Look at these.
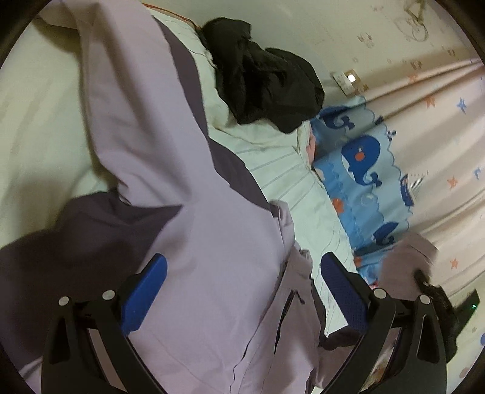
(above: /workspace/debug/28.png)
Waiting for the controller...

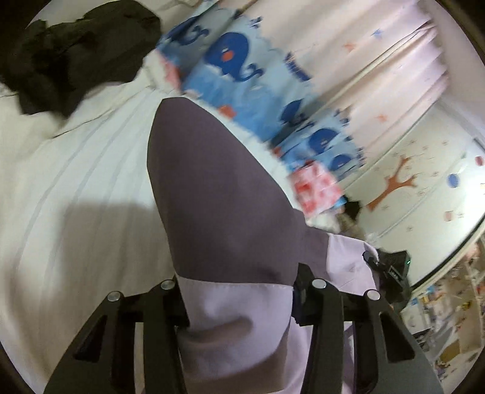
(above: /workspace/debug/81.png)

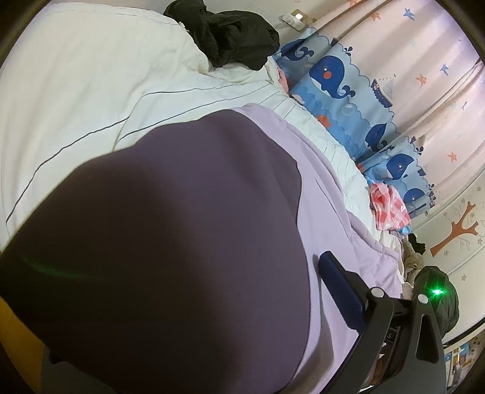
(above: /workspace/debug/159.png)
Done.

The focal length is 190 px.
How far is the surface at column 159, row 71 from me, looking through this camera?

25.4cm

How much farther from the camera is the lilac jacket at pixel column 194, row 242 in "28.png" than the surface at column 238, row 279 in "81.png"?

14.6cm

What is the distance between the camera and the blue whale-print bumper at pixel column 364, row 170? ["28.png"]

81.8cm

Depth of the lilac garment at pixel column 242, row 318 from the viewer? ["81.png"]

6.0cm

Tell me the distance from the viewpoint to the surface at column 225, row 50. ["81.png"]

62.0cm

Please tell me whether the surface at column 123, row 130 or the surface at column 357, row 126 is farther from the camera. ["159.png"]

the surface at column 357, row 126

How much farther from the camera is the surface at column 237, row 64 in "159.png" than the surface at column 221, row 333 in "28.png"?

40.6cm

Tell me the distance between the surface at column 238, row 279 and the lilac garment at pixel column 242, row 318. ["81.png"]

1.6cm

